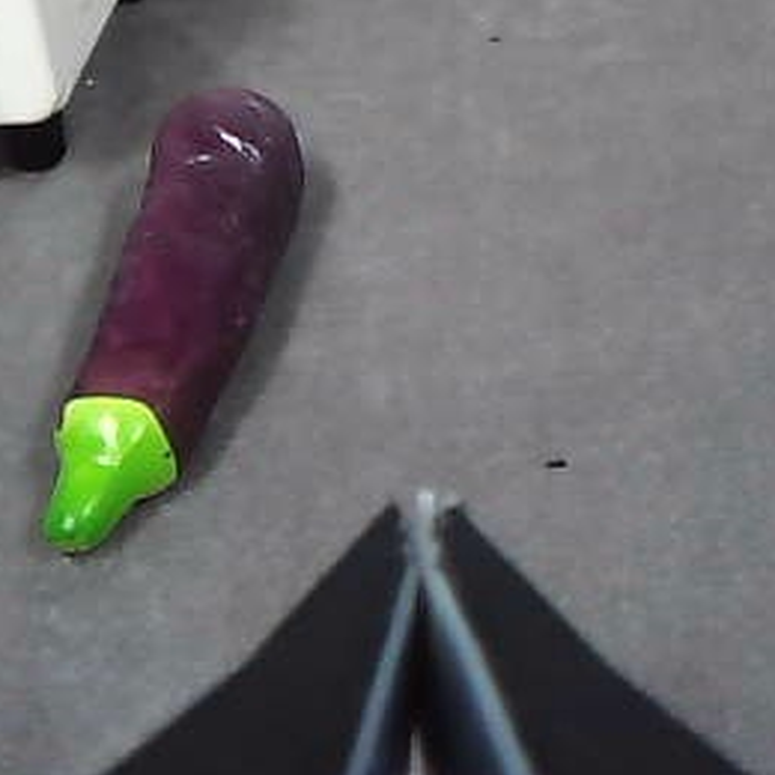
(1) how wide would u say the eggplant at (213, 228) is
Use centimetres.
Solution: 3.4 cm
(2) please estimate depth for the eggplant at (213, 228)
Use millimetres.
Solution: 342 mm
